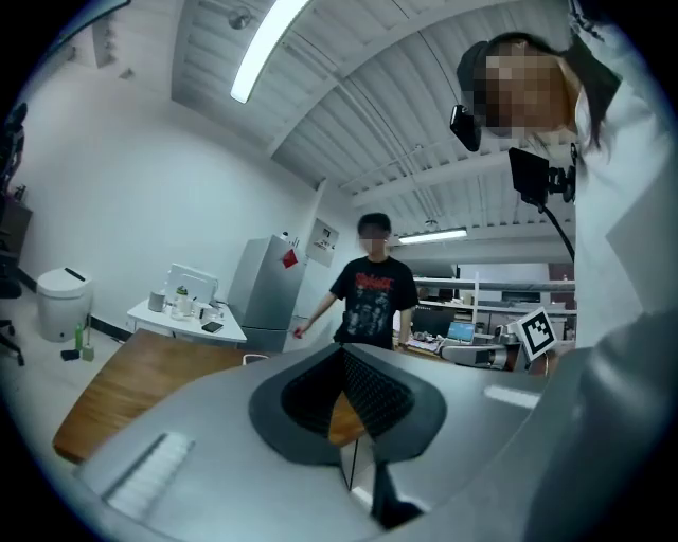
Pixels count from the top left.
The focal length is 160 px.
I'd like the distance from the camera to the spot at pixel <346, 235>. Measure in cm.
265.7
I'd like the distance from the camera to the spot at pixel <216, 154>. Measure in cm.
139.8
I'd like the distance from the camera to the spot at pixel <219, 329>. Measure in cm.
70.4
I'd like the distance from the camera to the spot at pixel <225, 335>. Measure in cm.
68.1
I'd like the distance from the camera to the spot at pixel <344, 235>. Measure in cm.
262.3
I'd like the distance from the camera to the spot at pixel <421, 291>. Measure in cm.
287.8
